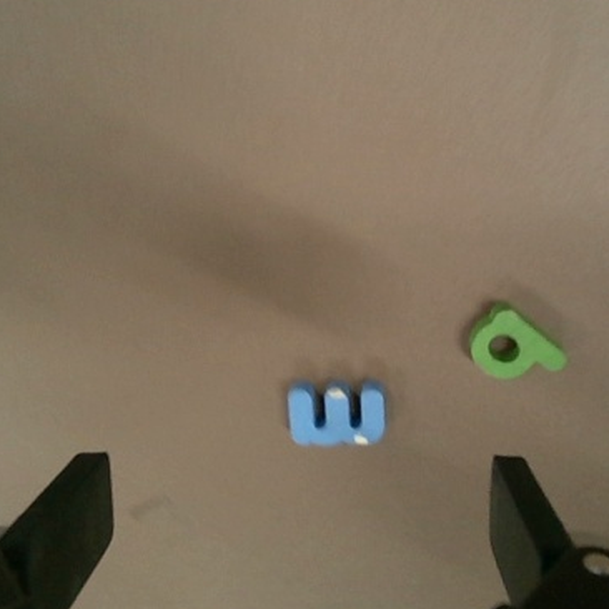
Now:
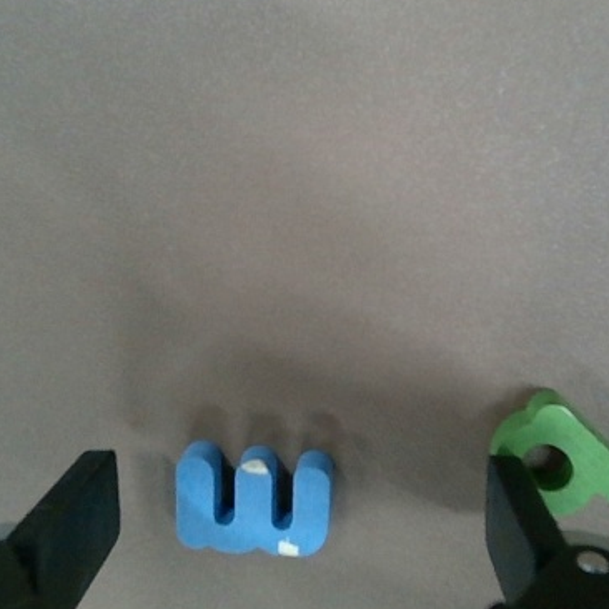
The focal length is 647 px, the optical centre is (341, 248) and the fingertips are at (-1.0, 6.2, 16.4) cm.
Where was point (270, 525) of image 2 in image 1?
[349, 426]
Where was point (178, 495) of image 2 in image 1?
[291, 413]
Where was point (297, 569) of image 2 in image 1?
[366, 452]
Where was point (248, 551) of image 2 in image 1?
[336, 444]
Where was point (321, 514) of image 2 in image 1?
[380, 417]
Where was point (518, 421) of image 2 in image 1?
[484, 323]
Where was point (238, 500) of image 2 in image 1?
[328, 413]
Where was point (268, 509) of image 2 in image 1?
[347, 417]
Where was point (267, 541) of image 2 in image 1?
[347, 436]
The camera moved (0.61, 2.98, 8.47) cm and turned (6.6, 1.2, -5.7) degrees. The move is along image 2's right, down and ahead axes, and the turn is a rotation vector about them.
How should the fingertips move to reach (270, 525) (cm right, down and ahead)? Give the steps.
Same point in image 1: (349, 426)
Lens distortion: small
Without the rotation = (349, 426) rotated by (-6.6, -1.2, 5.7) degrees = (313, 508)
Parallax in x = 313 - 270 = 43 px
Pixels from centre = 313 - 341 = -28 px
Depth = (focal length * move right - pixels from centre * move ahead) / parallax = (647 * 0.61 - (-28) * 8.47) / 43 = (394.67 - (-237.16)) / 43 = 631.83 / 43 = 14.7 cm
Right of the camera = (x - centre x) * depth / focal length = (270 - 341) * 14.7 / 647 = -1.6 cm
Down from the camera = (y - centre y) * depth / focal length = (525 - 248) * 14.7 / 647 = 6.3 cm
From the fingertips = (right, down, depth) - fingertips = (-1.6, 6.3, 14.7) - (-1.0, 6.2, 16.4) = (-0.6, 0.1, -1.7) cm
Is that point where the fingertips would close? yes
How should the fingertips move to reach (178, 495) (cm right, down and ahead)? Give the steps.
Same point in image 1: (291, 413)
Lens distortion: small
Without the rotation = (291, 413) rotated by (-6.6, -1.2, 5.7) degrees = (255, 489)
Parallax in x = 255 - 178 = 77 px
Pixels from centre = 255 - 341 = -86 px
Depth = (focal length * move right - pixels from centre * move ahead) / parallax = (647 * 0.61 - (-86) * 8.47) / 77 = (394.67 - (-728.42)) / 77 = 1123.09 / 77 = 14.6 cm
Right of the camera = (x - centre x) * depth / focal length = (178 - 341) * 14.6 / 647 = -3.7 cm
Down from the camera = (y - centre y) * depth / focal length = (495 - 248) * 14.6 / 647 = 5.6 cm
From the fingertips = (right, down, depth) - fingertips = (-3.7, 5.6, 14.6) - (-1.0, 6.2, 16.4) = (-2.7, -0.6, -1.8) cm
Is that point where the fingertips would close? maybe
